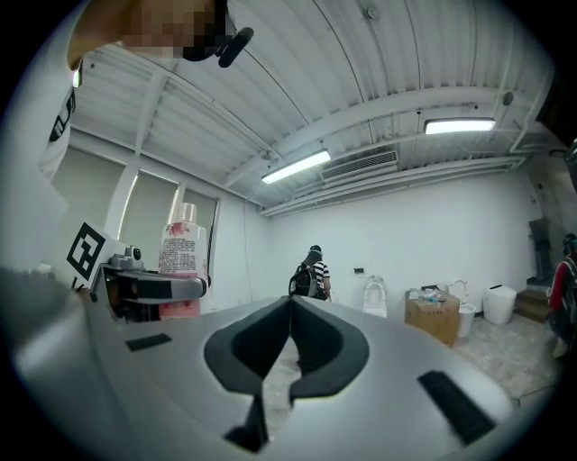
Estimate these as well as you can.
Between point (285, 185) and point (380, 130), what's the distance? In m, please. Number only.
2.15
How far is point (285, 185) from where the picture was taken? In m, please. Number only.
3.04
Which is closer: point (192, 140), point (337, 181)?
point (192, 140)
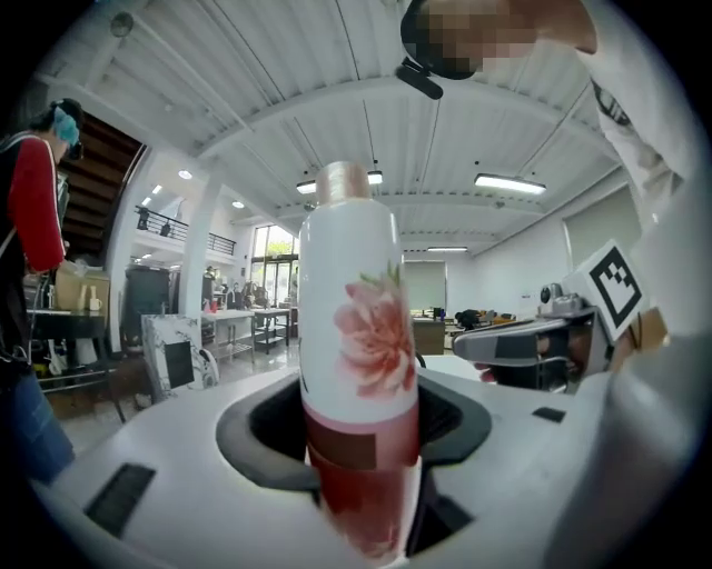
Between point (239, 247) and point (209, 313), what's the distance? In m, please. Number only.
3.91
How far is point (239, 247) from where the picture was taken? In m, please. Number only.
4.97
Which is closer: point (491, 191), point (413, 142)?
point (413, 142)
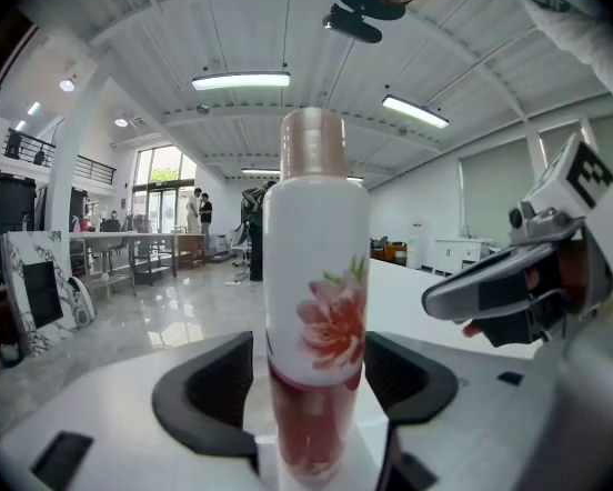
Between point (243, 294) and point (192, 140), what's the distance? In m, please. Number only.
3.83
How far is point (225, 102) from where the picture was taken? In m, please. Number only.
2.21
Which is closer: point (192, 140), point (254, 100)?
point (254, 100)
